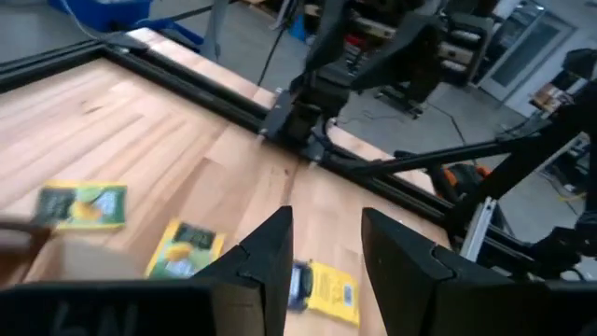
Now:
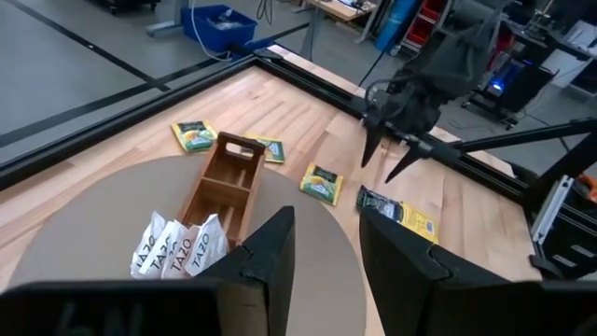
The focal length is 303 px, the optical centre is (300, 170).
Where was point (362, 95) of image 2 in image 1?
[262, 100]
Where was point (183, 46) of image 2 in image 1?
[49, 19]
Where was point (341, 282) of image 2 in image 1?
out of view
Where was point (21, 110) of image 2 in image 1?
out of view
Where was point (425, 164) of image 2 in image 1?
[340, 190]
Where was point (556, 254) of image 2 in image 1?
hidden
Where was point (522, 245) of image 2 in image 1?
hidden
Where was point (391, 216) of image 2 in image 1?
[294, 291]
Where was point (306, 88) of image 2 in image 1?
[181, 92]
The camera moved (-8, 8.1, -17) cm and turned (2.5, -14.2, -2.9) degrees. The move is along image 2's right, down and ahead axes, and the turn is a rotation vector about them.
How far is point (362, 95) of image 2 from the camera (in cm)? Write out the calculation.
Same point in image 1: (262, 100)
Lens distortion: small
Without the rotation = (262, 100) rotated by (-2.5, 14.2, 2.9) degrees = (341, 114)
Shift in x = 341 - 362 = -21 px
Pixels from centre = 341 - 300 = 41 px
Depth = (focal length * move right - pixels from centre * move ahead) / shift = (303 * (-8) - 41 * (-17)) / (-21) = (-2424 - (-697)) / (-21) = -1727 / (-21) = 82.2 cm
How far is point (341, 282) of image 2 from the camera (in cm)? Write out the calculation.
Same point in image 1: out of view, so can't triangulate
Depth: about 39.3 cm
